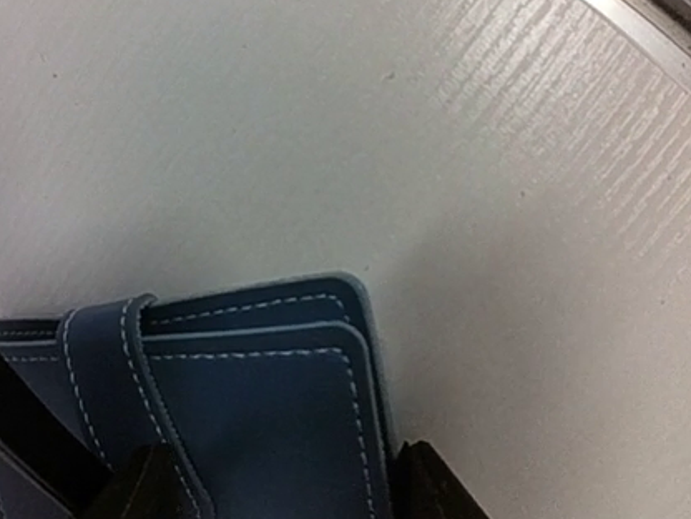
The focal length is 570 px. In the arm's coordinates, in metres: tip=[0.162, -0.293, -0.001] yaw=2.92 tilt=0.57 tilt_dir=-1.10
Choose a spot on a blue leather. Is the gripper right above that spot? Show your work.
Blue leather: pixel (256, 381)
Where the gripper would land: (285, 474)
Offset right in the picture ≈ -0.003 m
Offset up in the picture ≈ 0.019 m
Picture right, in the arm's axes = (cos(yaw), sin(yaw)) = (cos(2.92), sin(2.92)) = (-0.976, 0.220)
Picture up, in the arm's axes = (-sin(yaw), cos(yaw)) = (-0.220, -0.976)
Move = offset right * picture right + offset up * picture up = -0.003 * (-0.976, 0.220) + 0.019 * (-0.220, -0.976) = (-0.001, -0.019) m
New position = tip + move = (0.162, -0.293) + (-0.001, -0.019) = (0.161, -0.312) m
Distance to move = sqrt((-0.001)^2 + (-0.019)^2) = 0.019 m
Lined up (within 0.02 m)? 0.019 < 0.02, so yes
